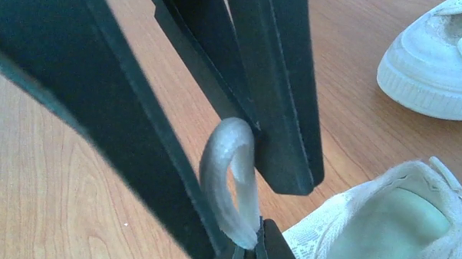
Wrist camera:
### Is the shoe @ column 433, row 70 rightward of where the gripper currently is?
Yes.

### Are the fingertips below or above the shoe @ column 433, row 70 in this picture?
Below.

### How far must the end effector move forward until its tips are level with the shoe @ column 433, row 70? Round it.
13 centimetres.

